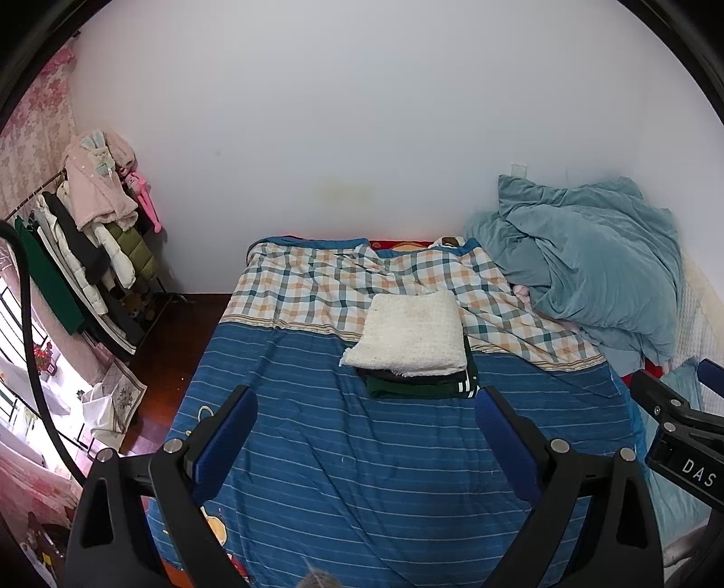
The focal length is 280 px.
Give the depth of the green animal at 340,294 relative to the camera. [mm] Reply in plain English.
I can't see the green animal here.
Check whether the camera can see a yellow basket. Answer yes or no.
no
